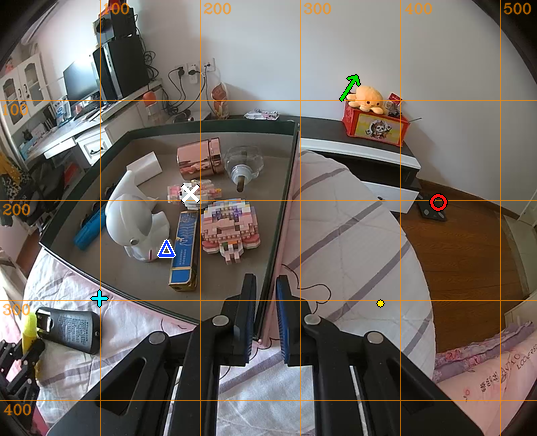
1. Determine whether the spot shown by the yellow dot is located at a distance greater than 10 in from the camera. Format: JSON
{"answer": false}
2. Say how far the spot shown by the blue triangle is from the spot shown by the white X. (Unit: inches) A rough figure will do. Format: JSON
{"answer_in": 2}
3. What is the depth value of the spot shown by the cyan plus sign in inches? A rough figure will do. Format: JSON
{"answer_in": 6}
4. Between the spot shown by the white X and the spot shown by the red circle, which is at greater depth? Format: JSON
{"answer": "spot shown by the red circle"}
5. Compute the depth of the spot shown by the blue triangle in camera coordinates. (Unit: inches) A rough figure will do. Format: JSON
{"answer_in": 7}
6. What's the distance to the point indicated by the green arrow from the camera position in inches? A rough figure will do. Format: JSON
{"answer_in": 31}
